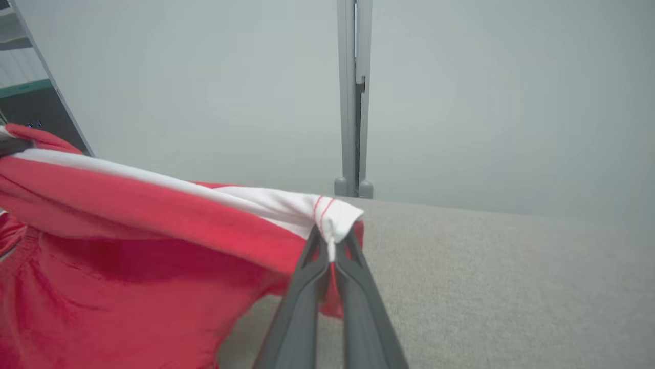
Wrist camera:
Tell me how far into the scene point (99,122) sits, measured from the camera. Roughly is fine. Don't use digits.
Answer: Eighty-seven centimetres
How much distance separates the camera from point (375,189)? Roughly is fine. Don't use digits.
Answer: Seventy-two centimetres
Let me know the depth of point (378,46). Roughly is fine. Don't use digits.
Answer: Fifty-three centimetres
is point (174,46) more distant from the lens than point (240,181)
Answer: No
Would you say point (368,217) lies more than 60 centimetres from where the camera is?
Answer: No
What's the straight distance from point (378,46) over to point (375,189)? Roughly is fine. Don't use digits.
Answer: Thirty-five centimetres
